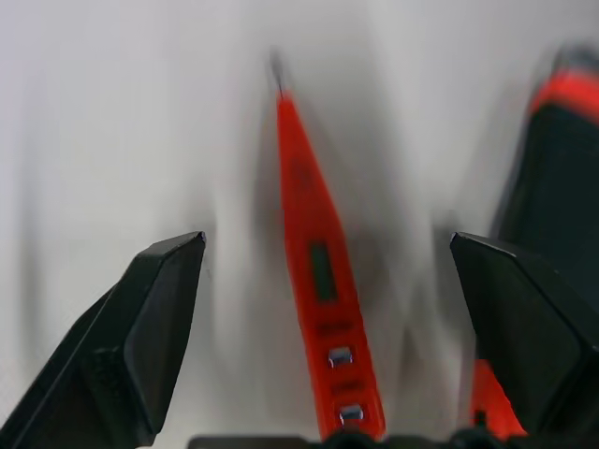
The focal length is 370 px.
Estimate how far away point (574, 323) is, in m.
0.06
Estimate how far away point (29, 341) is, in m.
0.10
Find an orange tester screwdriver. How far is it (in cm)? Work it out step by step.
Position in the image: (329, 317)
Edge pixels: (286, 255), (344, 243)
Apparent span = √((344 - 286)² + (255 - 243)²) = 59 px
True span ≈ 1.6 cm
Depth = focal length × true span / apparent span = 370 × 1.6 / 59 = 10.0 cm
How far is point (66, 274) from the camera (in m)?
0.10
